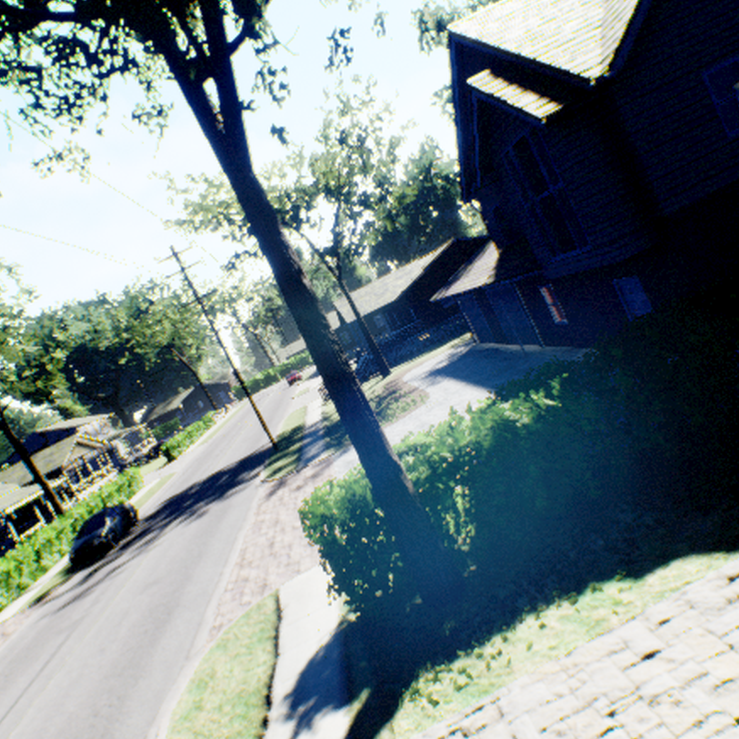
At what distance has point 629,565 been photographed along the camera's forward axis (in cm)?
738

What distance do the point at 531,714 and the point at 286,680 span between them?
408cm

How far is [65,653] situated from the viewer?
575 inches

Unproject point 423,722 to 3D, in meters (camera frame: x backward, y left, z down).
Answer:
(-6.46, -0.63, 4.17)

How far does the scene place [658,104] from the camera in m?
12.3

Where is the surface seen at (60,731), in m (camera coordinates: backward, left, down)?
(-10.48, 6.00, 7.01)

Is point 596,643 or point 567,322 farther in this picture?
point 567,322

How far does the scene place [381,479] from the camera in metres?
8.27

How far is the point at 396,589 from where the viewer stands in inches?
352

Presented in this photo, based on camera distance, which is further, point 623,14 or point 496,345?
point 496,345

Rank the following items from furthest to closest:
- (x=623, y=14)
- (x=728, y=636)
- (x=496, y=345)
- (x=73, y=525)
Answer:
(x=73, y=525)
(x=496, y=345)
(x=623, y=14)
(x=728, y=636)

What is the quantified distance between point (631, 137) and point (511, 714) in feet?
38.8

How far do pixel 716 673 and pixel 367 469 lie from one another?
4730 mm

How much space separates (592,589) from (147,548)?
760 inches

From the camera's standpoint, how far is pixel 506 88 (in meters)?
13.4

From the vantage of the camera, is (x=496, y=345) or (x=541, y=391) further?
(x=496, y=345)

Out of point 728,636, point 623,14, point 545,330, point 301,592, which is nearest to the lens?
point 728,636

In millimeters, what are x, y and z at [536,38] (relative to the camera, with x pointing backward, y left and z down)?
(-14166, -4390, -8710)

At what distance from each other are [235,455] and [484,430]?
29.1 m

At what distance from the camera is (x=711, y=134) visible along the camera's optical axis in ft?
40.8

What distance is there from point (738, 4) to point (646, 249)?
5626 millimetres

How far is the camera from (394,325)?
59.8m

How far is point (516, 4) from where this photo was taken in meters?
16.3
